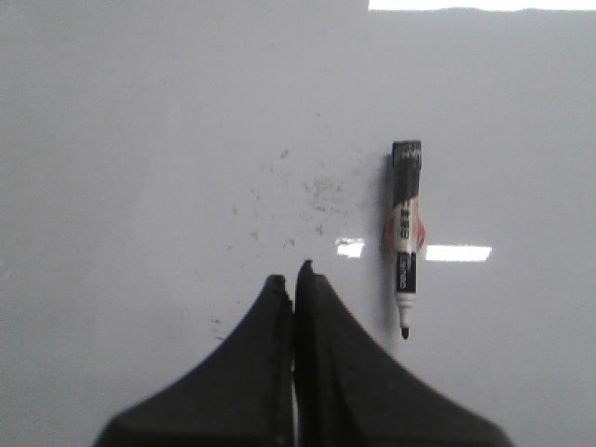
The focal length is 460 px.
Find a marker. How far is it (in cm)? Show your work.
Position in the image: (404, 221)
Edges: (403, 142), (410, 313)
Apparent span = √((410 - 403)² + (313 - 142)²) = 171 px
Real span ≈ 12.3 cm
Depth = focal length × real span / apparent span = 460 × 12.3 / 171 = 33.1 cm
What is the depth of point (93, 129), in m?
0.374
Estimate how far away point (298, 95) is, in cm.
37.2
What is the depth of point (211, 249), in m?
0.358
